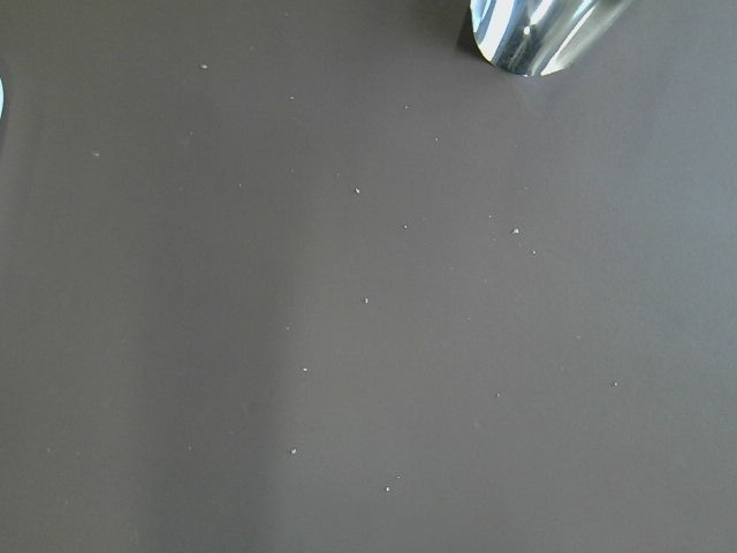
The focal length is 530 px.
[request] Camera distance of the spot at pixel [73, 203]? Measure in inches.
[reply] It's 13.1 in away.
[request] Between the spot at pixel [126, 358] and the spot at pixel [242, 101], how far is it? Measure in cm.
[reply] 18.0 cm
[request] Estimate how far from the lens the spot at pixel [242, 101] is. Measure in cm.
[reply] Estimated at 32.6 cm.
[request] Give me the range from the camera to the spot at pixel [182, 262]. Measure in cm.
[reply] I'd say 33.8 cm.
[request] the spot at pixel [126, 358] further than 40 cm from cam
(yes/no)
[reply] no
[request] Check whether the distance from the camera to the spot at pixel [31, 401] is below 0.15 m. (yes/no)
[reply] no
